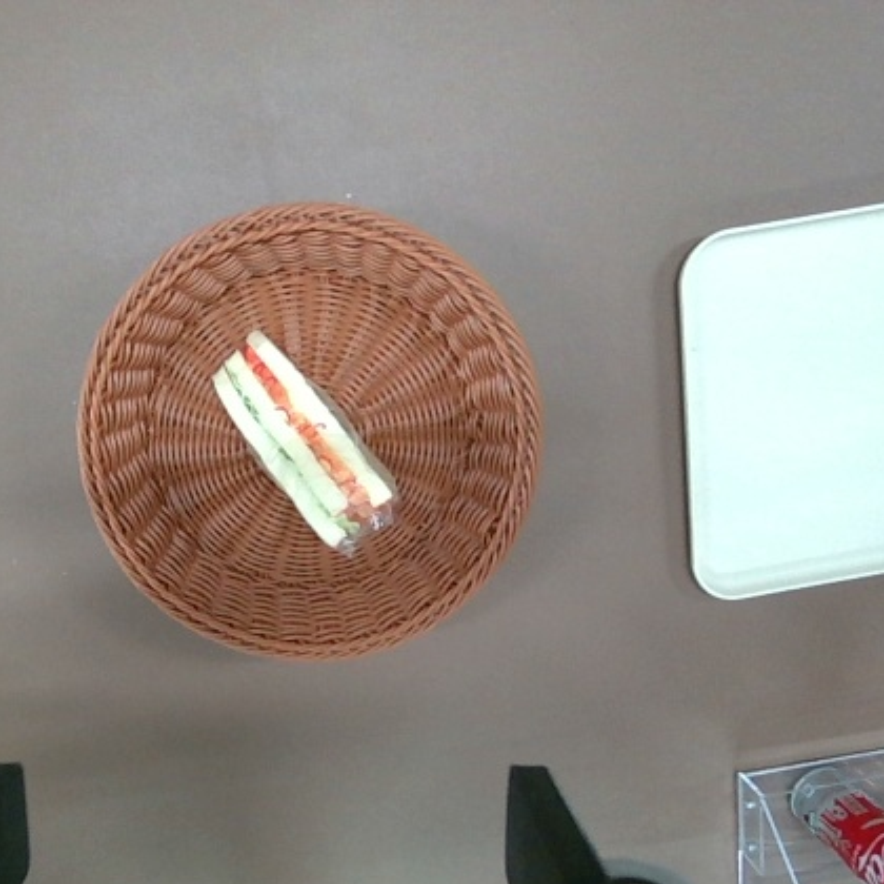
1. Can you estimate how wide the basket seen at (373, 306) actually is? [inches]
11.4 inches
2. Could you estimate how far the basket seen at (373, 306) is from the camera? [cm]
53.5 centimetres
